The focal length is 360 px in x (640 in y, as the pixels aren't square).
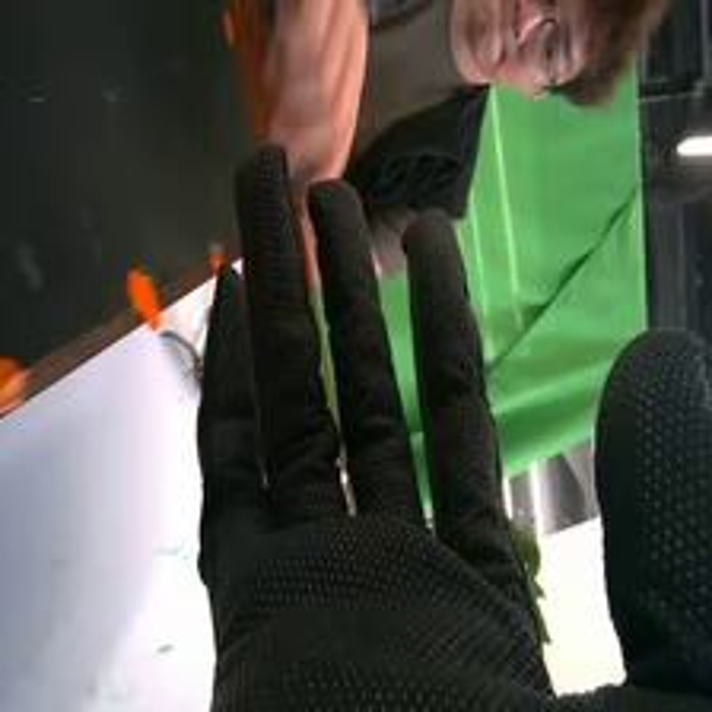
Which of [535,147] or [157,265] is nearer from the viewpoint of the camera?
[157,265]

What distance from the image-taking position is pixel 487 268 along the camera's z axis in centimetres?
140.9

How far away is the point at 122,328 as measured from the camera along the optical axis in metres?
0.181

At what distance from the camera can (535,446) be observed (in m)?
1.491

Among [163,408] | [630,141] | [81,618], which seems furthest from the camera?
[630,141]

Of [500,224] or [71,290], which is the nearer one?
[71,290]

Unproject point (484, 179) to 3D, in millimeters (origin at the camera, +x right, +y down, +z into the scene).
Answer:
(473, -370, 1353)

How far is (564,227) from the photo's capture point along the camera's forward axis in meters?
1.355

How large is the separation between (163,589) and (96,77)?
0.155 meters

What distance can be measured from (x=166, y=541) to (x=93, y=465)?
0.047 meters

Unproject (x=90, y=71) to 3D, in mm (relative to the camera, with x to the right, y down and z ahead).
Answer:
(-140, -83, 185)

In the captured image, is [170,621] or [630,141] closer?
[170,621]

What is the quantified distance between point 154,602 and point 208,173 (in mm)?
188

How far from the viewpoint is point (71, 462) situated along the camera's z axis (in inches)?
5.75

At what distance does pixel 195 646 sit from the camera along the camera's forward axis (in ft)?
0.645

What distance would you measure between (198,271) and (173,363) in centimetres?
5.4

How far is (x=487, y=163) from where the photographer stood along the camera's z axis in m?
1.341

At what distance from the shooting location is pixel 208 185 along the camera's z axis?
285 mm

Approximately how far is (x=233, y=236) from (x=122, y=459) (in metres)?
0.169

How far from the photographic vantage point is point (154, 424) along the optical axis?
19.3 cm

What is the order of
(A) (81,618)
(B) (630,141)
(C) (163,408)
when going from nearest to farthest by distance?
(A) (81,618) → (C) (163,408) → (B) (630,141)

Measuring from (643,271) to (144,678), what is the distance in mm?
1704

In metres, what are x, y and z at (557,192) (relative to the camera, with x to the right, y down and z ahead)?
(0.742, -0.339, 1.335)
